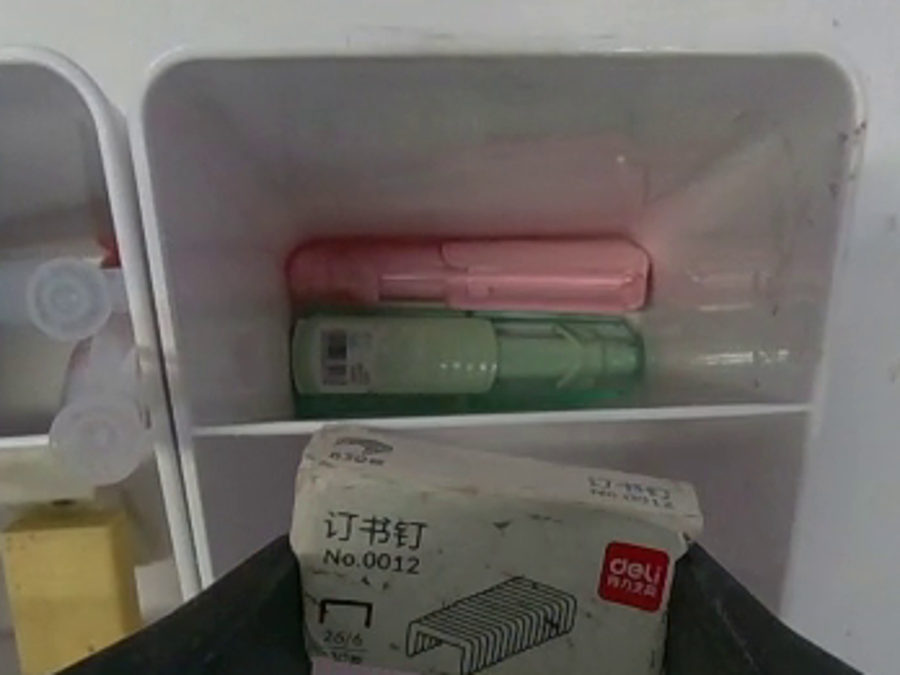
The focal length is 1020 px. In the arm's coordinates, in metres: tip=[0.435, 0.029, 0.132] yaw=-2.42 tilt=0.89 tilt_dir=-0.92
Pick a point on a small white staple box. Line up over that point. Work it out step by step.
Small white staple box: pixel (453, 562)
Where the gripper would land: (484, 562)
Error right in the image ≈ -0.005 m
Error up in the image ≈ 0.002 m
Image right, in the arm's axes = (cos(yaw), sin(yaw)) = (cos(-2.42), sin(-2.42)) = (-0.751, -0.661)
Image up, in the arm's axes = (-sin(yaw), cos(yaw)) = (0.661, -0.751)
Move = error right * image right + error up * image up = -0.005 * (-0.751, -0.661) + 0.002 * (0.661, -0.751) = (0.005, 0.002) m
New position = tip + move = (0.435, 0.029) + (0.005, 0.002) = (0.440, 0.031) m
Length of the move = sqrt(0.005^2 + 0.002^2) = 0.005 m
Lined up before moving (within 0.02 m)? 0.005 < 0.02, so yes
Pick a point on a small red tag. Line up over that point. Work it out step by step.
Small red tag: pixel (637, 570)
Where the gripper would land: (484, 562)
Error right in the image ≈ 0.019 m
Error up in the image ≈ 0.001 m
Image right, in the arm's axes = (cos(yaw), sin(yaw)) = (cos(-2.42), sin(-2.42)) = (-0.751, -0.661)
Image up, in the arm's axes = (-sin(yaw), cos(yaw)) = (0.661, -0.751)
Move = error right * image right + error up * image up = 0.019 * (-0.751, -0.661) + 0.001 * (0.661, -0.751) = (-0.014, -0.013) m
New position = tip + move = (0.435, 0.029) + (-0.014, -0.013) = (0.421, 0.016) m
Length of the move = sqrt((-0.014)^2 + (-0.013)^2) = 0.019 m
Lined up before moving (within 0.02 m)? 0.019 < 0.02, so yes
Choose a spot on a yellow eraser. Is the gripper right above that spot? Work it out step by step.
Yellow eraser: pixel (68, 554)
Where the gripper would land: (484, 562)
Error right in the image ≈ -0.078 m
Error up in the image ≈ -0.004 m
Image right, in the arm's axes = (cos(yaw), sin(yaw)) = (cos(-2.42), sin(-2.42)) = (-0.751, -0.661)
Image up, in the arm's axes = (-sin(yaw), cos(yaw)) = (0.661, -0.751)
Move = error right * image right + error up * image up = -0.078 * (-0.751, -0.661) + (-0.004) * (0.661, -0.751) = (0.056, 0.055) m
New position = tip + move = (0.435, 0.029) + (0.056, 0.055) = (0.491, 0.084) m
Length of the move = sqrt(0.056^2 + 0.055^2) = 0.078 m
Lined up (within 0.02 m)? 0.078 >= 0.02, so no
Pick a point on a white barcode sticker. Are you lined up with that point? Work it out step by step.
White barcode sticker: pixel (342, 347)
Where the gripper would land: (484, 562)
Error right in the image ≈ -0.029 m
Error up in the image ≈ 0.039 m
Image right, in the arm's axes = (cos(yaw), sin(yaw)) = (cos(-2.42), sin(-2.42)) = (-0.751, -0.661)
Image up, in the arm's axes = (-sin(yaw), cos(yaw)) = (0.661, -0.751)
Move = error right * image right + error up * image up = -0.029 * (-0.751, -0.661) + 0.039 * (0.661, -0.751) = (0.048, -0.010) m
New position = tip + move = (0.435, 0.029) + (0.048, -0.010) = (0.483, 0.019) m
Length of the move = sqrt(0.048^2 + (-0.010)^2) = 0.049 m
Lined up (within 0.02 m)? 0.049 >= 0.02, so no
